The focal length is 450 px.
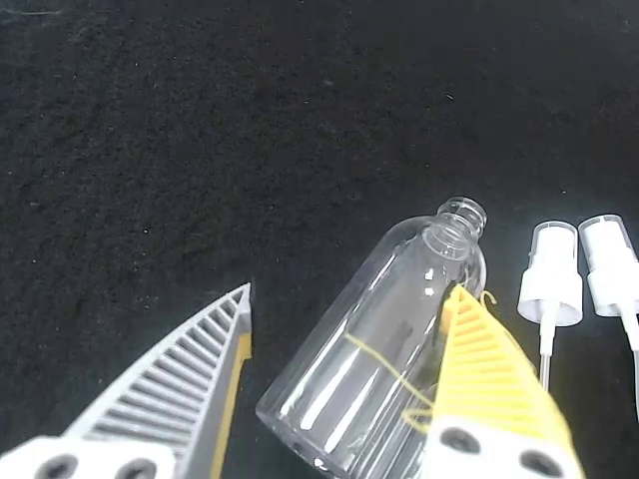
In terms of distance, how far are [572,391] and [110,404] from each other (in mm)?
175

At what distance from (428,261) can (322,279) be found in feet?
0.14

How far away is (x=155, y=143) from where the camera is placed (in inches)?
8.14

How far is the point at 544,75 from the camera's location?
0.27m

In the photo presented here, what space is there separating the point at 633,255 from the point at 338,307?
0.440ft

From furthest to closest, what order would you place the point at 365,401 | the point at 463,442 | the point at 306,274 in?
1. the point at 306,274
2. the point at 365,401
3. the point at 463,442

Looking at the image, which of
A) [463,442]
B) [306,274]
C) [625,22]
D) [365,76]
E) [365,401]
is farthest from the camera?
[625,22]

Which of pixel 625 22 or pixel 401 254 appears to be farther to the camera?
pixel 625 22

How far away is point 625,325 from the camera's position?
0.19 meters

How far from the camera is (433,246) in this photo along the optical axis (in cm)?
17.6

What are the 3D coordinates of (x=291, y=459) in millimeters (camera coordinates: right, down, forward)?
(-6, 77, 156)

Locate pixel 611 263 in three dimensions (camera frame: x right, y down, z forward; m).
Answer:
(0.130, 0.013, 0.195)

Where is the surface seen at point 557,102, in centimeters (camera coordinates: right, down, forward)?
(14.2, -7.5, 25.9)

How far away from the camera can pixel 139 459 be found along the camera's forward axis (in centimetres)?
7.1

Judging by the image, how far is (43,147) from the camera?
0.20 m

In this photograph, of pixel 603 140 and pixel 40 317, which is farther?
pixel 603 140

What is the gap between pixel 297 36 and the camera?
0.828ft

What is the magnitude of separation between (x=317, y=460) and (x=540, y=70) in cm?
25.1

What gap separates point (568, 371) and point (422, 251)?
80mm

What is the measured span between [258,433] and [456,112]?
7.36 inches

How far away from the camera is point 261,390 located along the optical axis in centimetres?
16.5

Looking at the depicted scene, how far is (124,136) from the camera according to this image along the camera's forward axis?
8.10 inches

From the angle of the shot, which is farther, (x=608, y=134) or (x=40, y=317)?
(x=608, y=134)
